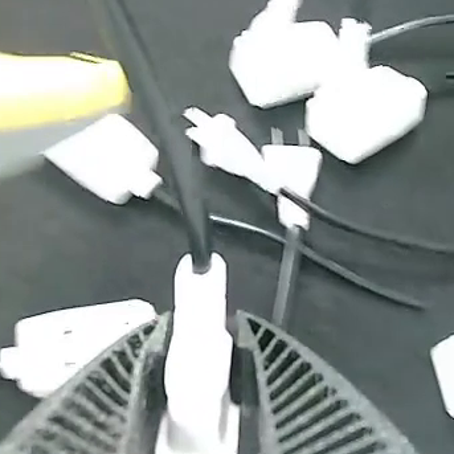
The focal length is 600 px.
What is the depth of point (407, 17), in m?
0.334
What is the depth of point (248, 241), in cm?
26.7
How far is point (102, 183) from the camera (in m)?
0.255
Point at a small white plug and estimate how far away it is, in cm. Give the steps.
Location: (106, 156)
Edges: (86, 187), (136, 127)
Size in the image = √((136 - 86)² + (187 - 127)²) = 78 px
Real size ≈ 3.4 cm
Depth = focal length × real size / size in the image = 600 × 3.4 / 78 = 26.2 cm
